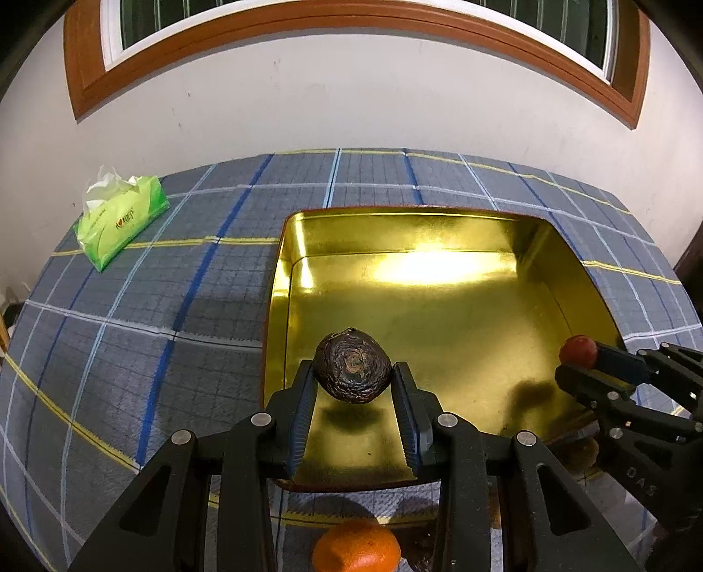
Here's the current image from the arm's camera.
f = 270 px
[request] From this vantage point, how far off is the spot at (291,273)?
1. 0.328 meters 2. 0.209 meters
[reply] 2.
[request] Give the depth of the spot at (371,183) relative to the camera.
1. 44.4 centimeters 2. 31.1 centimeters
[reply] 2.
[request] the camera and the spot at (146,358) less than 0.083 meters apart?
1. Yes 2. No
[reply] 2.
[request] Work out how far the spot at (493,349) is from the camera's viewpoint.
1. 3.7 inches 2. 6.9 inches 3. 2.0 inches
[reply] 2.
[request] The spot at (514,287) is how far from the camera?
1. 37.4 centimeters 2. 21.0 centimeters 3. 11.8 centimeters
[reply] 2.
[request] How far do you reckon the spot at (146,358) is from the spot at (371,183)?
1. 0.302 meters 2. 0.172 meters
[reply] 1.
